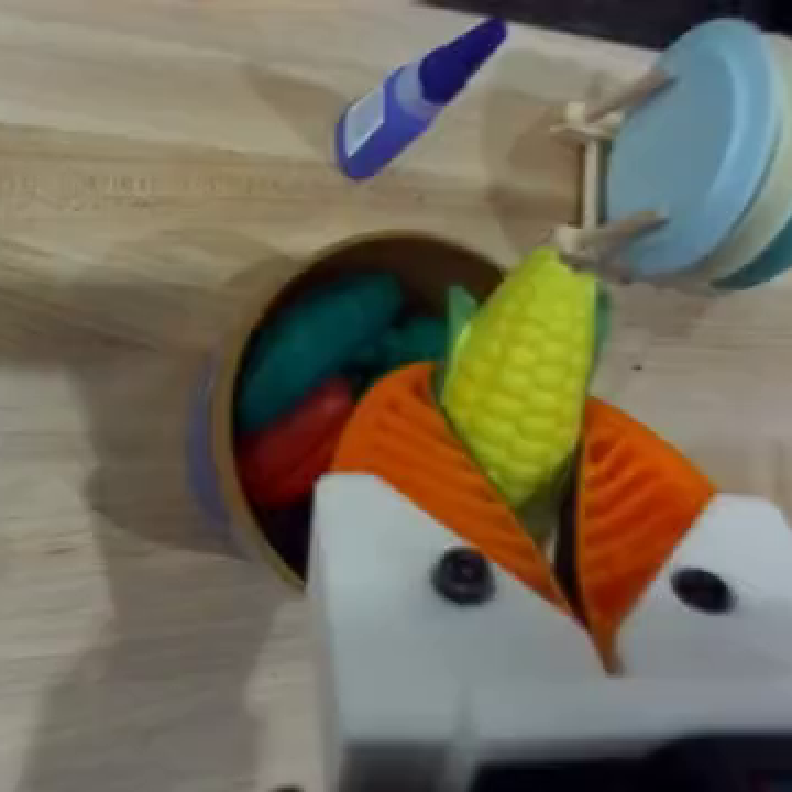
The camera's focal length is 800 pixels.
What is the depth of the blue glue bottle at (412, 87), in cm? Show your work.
Real size ≈ 2.8 cm
Opposite edges: (397, 69), (436, 114)
Size in the image = √((436 - 397)² + (114 - 69)²) = 60 px
Distance from the camera = focal length · real size / size in the image = 800 · 2.8 / 60 = 37.3 cm
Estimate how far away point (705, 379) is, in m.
0.478
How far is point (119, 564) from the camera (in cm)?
33.7
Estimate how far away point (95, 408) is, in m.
0.345
